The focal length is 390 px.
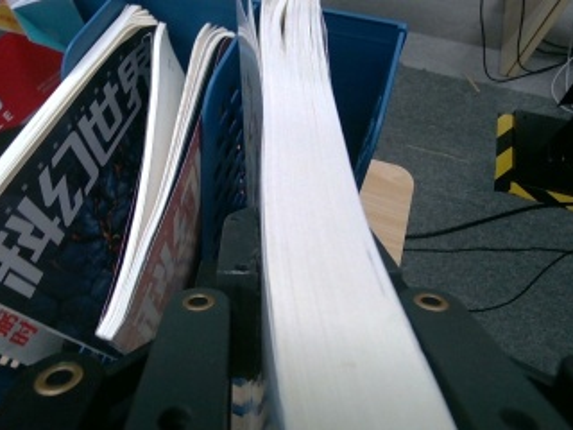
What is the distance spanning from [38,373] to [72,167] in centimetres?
17.4

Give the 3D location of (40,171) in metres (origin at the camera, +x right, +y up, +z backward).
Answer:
(-0.121, 0.022, -0.181)

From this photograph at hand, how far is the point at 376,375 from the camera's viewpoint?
6.0 cm

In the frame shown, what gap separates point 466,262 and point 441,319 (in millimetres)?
1145

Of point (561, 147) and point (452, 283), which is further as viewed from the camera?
point (561, 147)

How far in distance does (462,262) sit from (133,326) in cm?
110.4

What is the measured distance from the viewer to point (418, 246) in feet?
3.69

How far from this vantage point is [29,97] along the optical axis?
0.834ft

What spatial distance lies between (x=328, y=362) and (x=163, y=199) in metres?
0.12

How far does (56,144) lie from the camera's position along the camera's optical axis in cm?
18.7

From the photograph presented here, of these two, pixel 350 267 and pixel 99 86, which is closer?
pixel 350 267

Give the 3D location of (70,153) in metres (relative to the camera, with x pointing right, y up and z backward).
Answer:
(-0.116, 0.033, -0.200)

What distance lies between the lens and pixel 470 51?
1.51m

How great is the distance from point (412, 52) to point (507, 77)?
1.125ft

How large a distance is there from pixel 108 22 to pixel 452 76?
4.815 feet

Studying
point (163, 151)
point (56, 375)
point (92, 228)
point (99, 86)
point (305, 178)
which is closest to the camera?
point (56, 375)

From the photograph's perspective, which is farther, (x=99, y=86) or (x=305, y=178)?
(x=99, y=86)

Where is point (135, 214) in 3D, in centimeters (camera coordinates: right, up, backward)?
(-6.6, 0.0, -16.6)

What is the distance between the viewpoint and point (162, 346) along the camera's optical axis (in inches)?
2.43

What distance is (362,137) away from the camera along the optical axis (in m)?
0.28

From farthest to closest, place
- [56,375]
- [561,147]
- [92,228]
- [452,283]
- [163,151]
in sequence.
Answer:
[561,147]
[452,283]
[92,228]
[163,151]
[56,375]

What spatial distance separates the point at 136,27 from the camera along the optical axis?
0.22 metres

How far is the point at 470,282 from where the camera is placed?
3.560 feet
